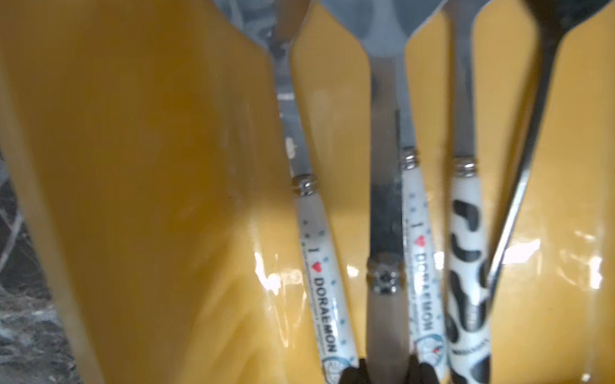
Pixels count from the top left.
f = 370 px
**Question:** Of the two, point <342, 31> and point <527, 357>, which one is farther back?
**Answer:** point <527, 357>

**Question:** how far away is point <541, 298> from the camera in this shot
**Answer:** 13.6cm

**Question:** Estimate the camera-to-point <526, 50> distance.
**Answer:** 11.0cm

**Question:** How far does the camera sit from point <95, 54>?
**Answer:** 9.2cm

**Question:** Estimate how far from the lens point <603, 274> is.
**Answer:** 12.7cm

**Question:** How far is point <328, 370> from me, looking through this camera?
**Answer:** 15.0cm

